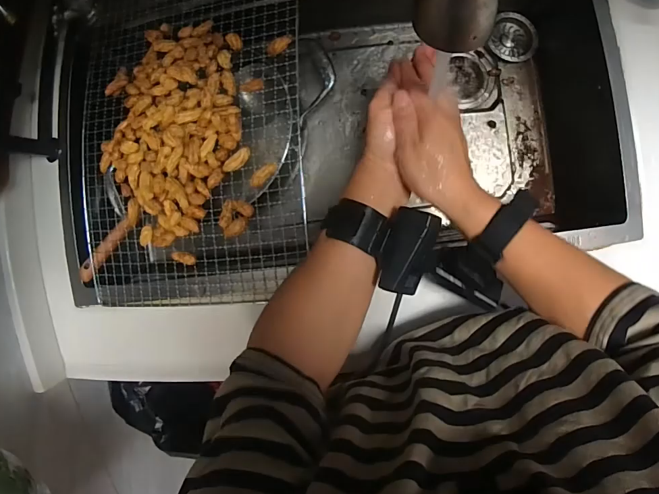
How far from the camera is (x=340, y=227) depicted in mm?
343

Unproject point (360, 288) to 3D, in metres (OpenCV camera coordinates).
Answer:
(0.026, 0.034, 0.342)

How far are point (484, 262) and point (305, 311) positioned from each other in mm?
154

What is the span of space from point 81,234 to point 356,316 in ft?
1.254

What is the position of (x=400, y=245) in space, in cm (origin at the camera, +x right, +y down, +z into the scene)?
(5.6, -0.1, 32.5)

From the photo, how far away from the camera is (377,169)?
0.354 metres

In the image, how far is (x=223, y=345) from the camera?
1.505 feet

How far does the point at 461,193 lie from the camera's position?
32.1 centimetres

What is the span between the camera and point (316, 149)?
2.134ft

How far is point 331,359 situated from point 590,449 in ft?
0.692

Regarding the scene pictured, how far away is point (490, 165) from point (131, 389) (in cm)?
69.4

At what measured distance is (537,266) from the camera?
0.289 metres

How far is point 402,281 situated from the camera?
1.075 feet

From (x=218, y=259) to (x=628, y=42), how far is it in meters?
0.558

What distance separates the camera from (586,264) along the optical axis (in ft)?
0.910

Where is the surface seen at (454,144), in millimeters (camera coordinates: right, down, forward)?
(102, -85, 326)

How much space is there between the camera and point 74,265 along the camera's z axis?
1.590 feet
